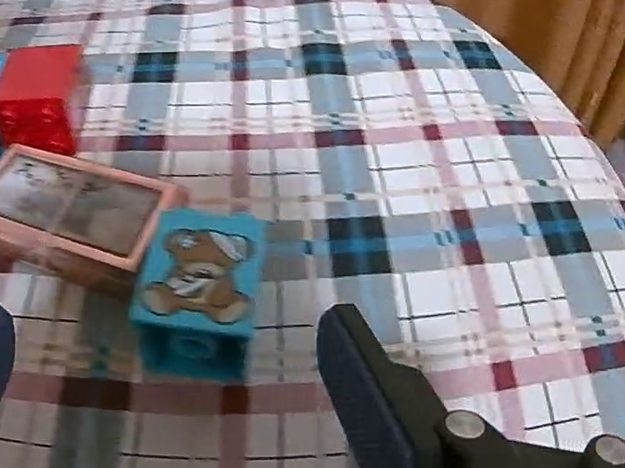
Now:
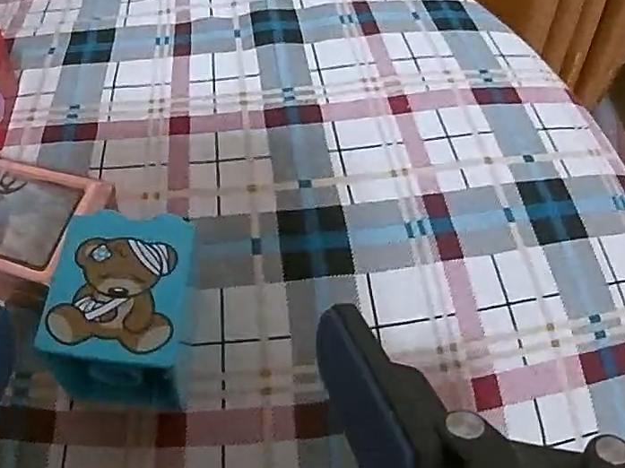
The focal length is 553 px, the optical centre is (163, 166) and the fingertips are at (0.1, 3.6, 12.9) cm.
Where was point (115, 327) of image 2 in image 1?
[201, 302]
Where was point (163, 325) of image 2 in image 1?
[242, 302]
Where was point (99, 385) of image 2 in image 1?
[175, 358]
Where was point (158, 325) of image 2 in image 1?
[238, 301]
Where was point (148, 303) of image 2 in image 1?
[229, 283]
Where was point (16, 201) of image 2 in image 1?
[100, 198]
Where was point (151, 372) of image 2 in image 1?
[229, 342]
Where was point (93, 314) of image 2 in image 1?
[182, 291]
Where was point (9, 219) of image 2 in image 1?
[94, 213]
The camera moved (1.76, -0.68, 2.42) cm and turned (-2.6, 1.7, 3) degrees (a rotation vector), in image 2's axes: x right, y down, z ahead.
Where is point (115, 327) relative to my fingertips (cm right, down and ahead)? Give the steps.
In image 1: (201, 302)
Lens distortion: small
Without the rotation = (201, 302) rotated by (2.6, -1.7, -3) degrees = (191, 274)
Parallax in x = 191 − 115 = 76 px
Pixels from centre = 191 − 163 = 28 px
Depth = (focal length × move right − pixels from centre × move ahead) ÷ parallax = (553 × 1.76 − 28 × 2.42) ÷ 76 = (973.28 − 67.76) ÷ 76 = 905.52 ÷ 76 = 11.9 cm
Right of the camera ≈ -1.1 cm
Down from the camera ≈ 3.6 cm
Offset = (right, down, depth) − fingertips = (-1.1, 3.6, 11.9) − (0.1, 3.6, 12.9) = (-1.2, 0.0, -1.0) cm
Between the fingers? yes
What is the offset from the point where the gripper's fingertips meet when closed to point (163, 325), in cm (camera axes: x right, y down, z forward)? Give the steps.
In image 1: (242, 302)
Lens distortion: small
Without the rotation = (242, 302) rotated by (2.6, -1.7, -3) degrees = (231, 271)
Parallax in x = 231 − 163 = 68 px
Pixels from centre = 231 − 163 = 68 px
Depth = (focal length × move right − pixels from centre × move ahead) ÷ parallax = (553 × 1.76 − 68 × 2.42) ÷ 68 = (973.28 − 164.56) ÷ 68 = 808.72 ÷ 68 = 11.9 cm
Right of the camera = (x − centre x) × depth ÷ focal length = (163 − 163) × 11.9 ÷ 553 = 0.0 cm
Down from the camera = (y − centre y) × depth ÷ focal length = (325 − 166) × 11.9 ÷ 553 = 3.4 cm
Offset = (right, down, depth) − fingertips = (0.0, 3.4, 11.9) − (0.1, 3.6, 12.9) = (-0.1, -0.2, -1.0) cm
Between the fingers? yes
